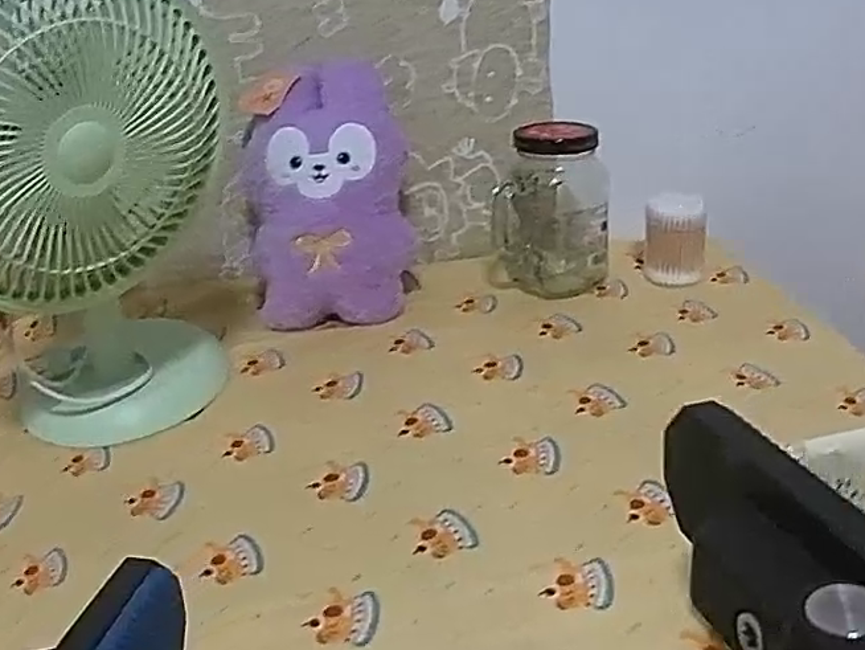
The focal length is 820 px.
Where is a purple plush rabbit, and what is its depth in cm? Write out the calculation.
Location: (326, 156)
Edge pixels: (251, 202), (401, 186)
Apparent span = √((401 − 251)² + (202 − 186)²) = 151 px
True span ≈ 12.6 cm
Distance = focal length × true span ÷ apparent span = 820 × 12.6 ÷ 151 = 68.4 cm
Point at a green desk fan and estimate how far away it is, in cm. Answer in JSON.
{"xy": [61, 103], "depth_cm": 39.2}
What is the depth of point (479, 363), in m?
0.604
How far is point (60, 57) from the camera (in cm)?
38.5
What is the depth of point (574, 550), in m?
0.419
